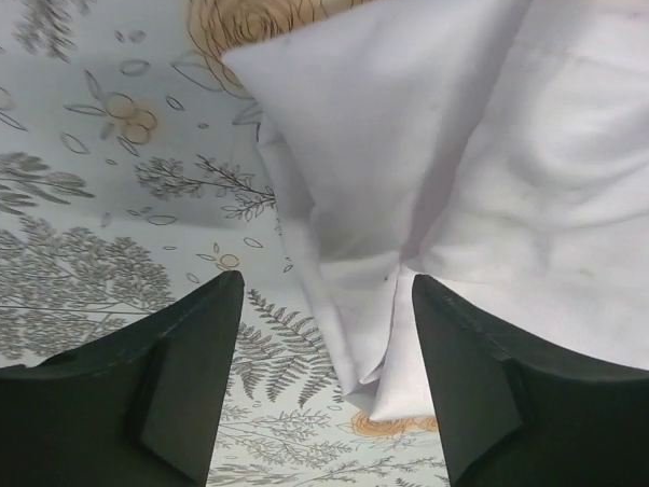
Could you tell me how far to the left or right the white cloth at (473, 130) is from the fingers in meters?
right: 0.040 metres

Along the approach vector, what's the offset from the TCP to the white cloth in meters?
0.012 metres

